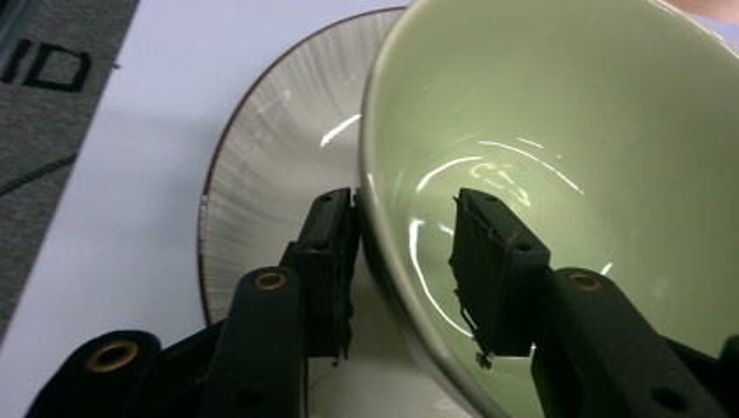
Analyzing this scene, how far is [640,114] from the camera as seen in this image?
12.0cm

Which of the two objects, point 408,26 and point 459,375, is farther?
point 408,26

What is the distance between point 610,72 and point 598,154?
0.028 metres

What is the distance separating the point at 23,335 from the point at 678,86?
0.653 feet

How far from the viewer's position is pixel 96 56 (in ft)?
2.698

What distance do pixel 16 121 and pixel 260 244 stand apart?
922 millimetres

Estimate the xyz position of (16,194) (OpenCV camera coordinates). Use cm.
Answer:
(-64.4, -2.8, 68.5)

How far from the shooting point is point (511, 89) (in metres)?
0.125

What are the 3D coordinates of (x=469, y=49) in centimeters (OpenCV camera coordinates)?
(2.9, -4.6, 10.8)

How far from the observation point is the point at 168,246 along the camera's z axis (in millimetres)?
120

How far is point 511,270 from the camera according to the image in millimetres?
67

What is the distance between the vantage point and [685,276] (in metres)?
0.115

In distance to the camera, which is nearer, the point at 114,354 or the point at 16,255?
the point at 114,354

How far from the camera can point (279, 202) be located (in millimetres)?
119

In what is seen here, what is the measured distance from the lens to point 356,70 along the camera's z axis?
0.458 feet

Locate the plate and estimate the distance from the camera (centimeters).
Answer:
(269, 164), 11.8 centimeters

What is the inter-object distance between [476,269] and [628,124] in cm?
8.5
